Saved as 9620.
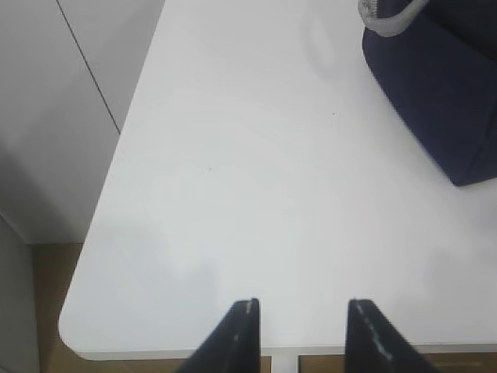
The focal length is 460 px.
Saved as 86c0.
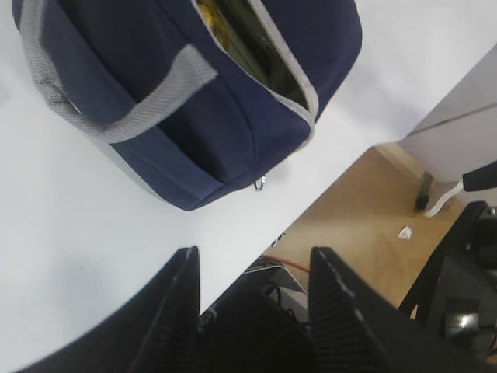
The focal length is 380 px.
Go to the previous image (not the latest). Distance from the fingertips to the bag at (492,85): 28.7 centimetres.
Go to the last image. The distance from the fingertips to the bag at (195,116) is 15.3 centimetres.
